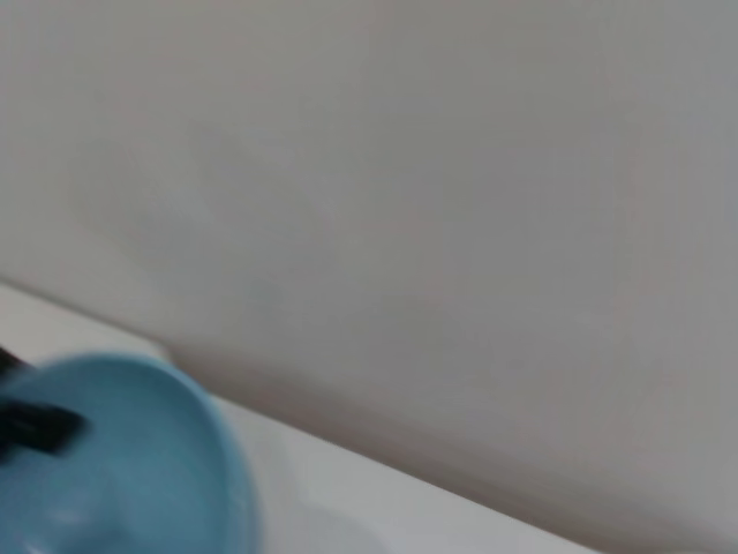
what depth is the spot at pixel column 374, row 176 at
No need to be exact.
I'd say 13 inches.
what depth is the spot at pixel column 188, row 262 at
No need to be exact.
I'd say 18 inches.
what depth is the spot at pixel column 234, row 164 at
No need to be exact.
I'd say 15 inches.
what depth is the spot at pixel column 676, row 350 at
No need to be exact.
I'd say 12 inches.
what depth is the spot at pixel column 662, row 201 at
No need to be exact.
I'd say 11 inches.
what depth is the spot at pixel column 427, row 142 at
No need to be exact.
I'd say 12 inches.
